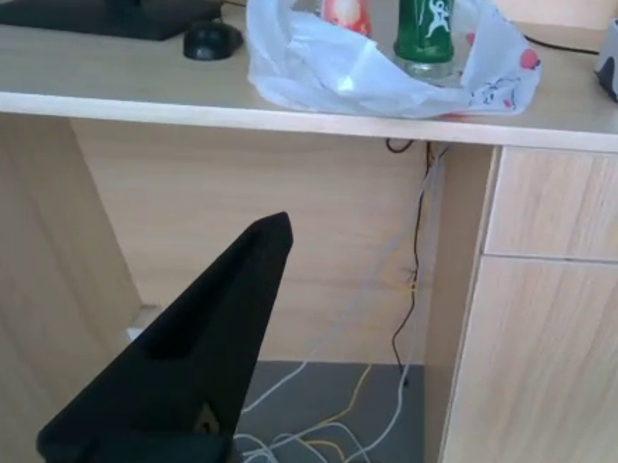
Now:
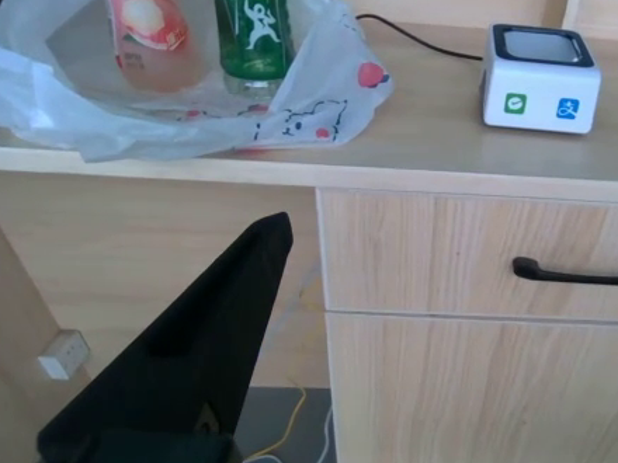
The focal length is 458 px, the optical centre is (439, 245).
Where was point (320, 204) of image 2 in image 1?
[504, 160]
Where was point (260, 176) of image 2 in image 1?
[466, 135]
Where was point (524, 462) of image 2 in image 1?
[614, 401]
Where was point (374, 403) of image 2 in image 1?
[500, 342]
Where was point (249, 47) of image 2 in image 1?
[427, 35]
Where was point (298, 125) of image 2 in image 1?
[492, 96]
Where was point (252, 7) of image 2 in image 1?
[435, 3]
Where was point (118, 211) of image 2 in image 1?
[214, 191]
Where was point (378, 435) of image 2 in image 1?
[496, 374]
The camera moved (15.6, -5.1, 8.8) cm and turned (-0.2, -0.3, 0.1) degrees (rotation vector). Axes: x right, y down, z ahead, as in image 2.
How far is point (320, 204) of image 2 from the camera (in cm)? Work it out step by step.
In image 1: (504, 160)
Lens distortion: small
With the camera's turn undone = (504, 160) rotated by (0.2, 0.3, -0.1) degrees = (506, 158)
Disparity in x = 506 - 320 = 186 px
Pixels from centre = 506 - 439 = 67 px
Depth = (focal length * move right - pixels from centre * move ahead) / disparity = (458 * 15.6 - 67 * 8.8) / 186 = (7144.8 - 589.6) / 186 = 6555.2 / 186 = 35.2 cm
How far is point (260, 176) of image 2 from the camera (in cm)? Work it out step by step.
In image 1: (466, 135)
Lens distortion: small
With the camera's turn undone = (466, 135) rotated by (0.2, 0.3, -0.1) degrees = (468, 133)
Disparity in x = 468 - 260 = 208 px
Pixels from centre = 468 - 439 = 29 px
Depth = (focal length * move right - pixels from centre * move ahead) / disparity = (458 * 15.6 - 29 * 8.8) / 208 = (7144.8 - 255.2) / 208 = 6889.6 / 208 = 33.1 cm
